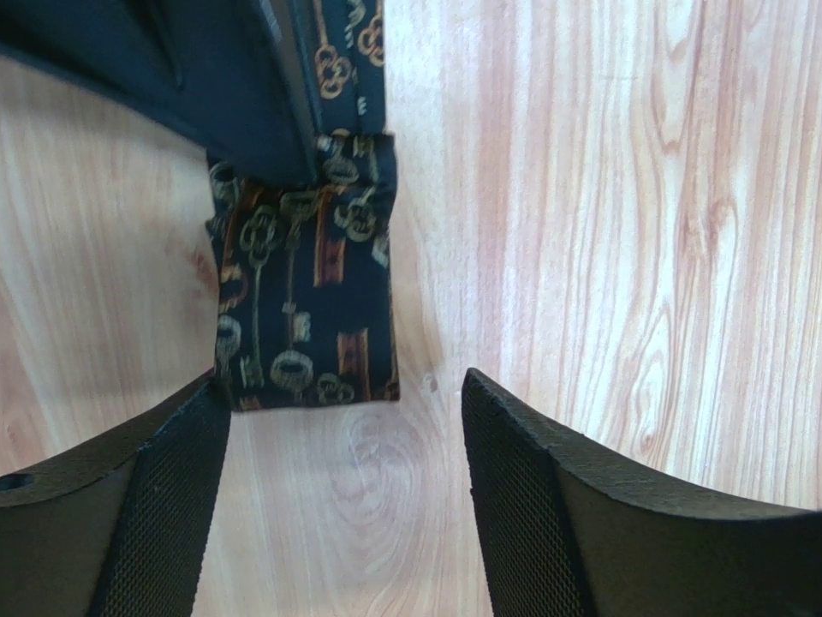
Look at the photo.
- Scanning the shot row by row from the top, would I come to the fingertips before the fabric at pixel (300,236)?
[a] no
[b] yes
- a
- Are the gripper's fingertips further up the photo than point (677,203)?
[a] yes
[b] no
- b
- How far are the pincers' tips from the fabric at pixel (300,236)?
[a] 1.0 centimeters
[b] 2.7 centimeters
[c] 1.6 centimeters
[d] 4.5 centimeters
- d
